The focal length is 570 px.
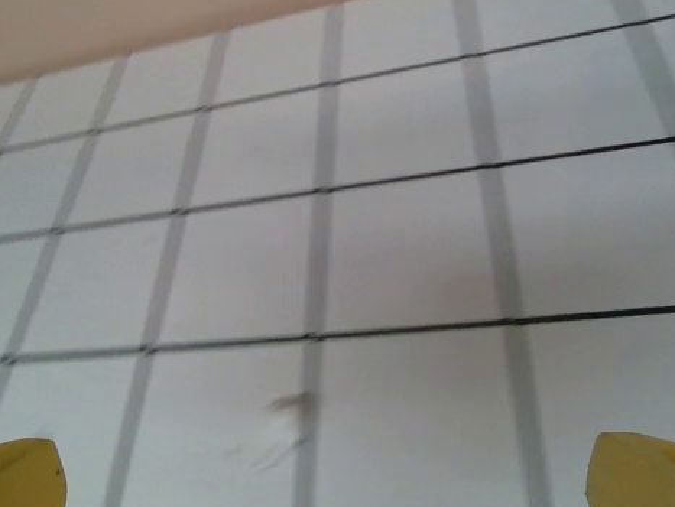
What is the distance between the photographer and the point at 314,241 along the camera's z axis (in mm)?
335

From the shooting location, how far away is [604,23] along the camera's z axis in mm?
372

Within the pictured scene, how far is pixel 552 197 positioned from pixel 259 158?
0.188 m

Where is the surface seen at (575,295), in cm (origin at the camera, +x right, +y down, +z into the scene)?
(11.3, 2.0, 27.6)

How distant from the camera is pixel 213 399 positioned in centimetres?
29.4

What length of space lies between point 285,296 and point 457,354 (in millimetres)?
100

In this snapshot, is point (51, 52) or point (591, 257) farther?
point (51, 52)

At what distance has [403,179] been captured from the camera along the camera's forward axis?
34.7 cm

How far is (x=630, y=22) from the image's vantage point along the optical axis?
0.367 metres

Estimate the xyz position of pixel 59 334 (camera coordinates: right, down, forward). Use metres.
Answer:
(-0.173, 0.050, 0.346)

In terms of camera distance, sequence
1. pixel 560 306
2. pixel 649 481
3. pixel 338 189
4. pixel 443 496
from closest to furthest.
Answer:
pixel 649 481 → pixel 443 496 → pixel 560 306 → pixel 338 189

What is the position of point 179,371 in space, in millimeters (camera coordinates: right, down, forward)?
(-86, 65, 309)

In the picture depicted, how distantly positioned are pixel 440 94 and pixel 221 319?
201mm

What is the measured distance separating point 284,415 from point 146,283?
5.22 inches

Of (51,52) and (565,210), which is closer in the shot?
(565,210)

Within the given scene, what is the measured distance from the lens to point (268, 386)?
0.290 metres

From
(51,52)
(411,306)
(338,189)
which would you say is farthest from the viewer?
(51,52)

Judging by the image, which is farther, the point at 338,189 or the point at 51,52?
the point at 51,52

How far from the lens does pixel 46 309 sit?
36.1cm

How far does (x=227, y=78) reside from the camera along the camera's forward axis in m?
0.447

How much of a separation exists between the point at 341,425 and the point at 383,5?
0.330m

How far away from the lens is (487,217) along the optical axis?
314 mm

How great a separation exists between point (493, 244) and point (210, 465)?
182 mm
